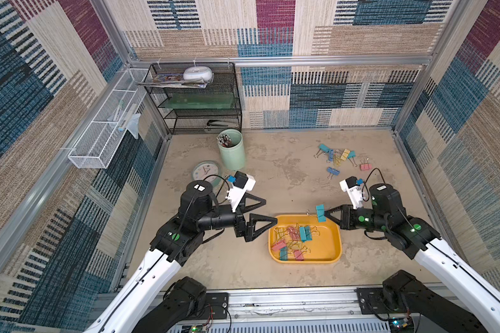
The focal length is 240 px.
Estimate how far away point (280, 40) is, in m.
0.911
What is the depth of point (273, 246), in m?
0.851
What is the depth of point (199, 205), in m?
0.525
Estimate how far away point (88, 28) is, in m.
0.757
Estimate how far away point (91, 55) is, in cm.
76.7
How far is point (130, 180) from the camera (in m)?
0.964
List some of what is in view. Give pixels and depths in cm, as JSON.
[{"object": "yellow storage tray", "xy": [284, 219], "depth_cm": 92.3}, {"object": "pink binder clip in tray", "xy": [277, 246], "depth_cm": 84.4}, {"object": "yellow binder clip", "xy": [280, 232], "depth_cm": 87.8}, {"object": "teal binder clip in tray", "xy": [284, 251], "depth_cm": 83.6}, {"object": "black wire shelf rack", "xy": [190, 98], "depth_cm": 102.2}, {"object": "magazines on shelf", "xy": [170, 79], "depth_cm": 93.6}]
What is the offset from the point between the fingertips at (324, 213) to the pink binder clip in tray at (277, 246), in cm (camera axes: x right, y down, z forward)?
-14.4, 14.1, 9.7
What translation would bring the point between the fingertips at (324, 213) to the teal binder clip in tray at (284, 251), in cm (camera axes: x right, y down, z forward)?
-12.2, 15.3, 9.0
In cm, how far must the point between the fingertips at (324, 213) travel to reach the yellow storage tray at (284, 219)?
22.3
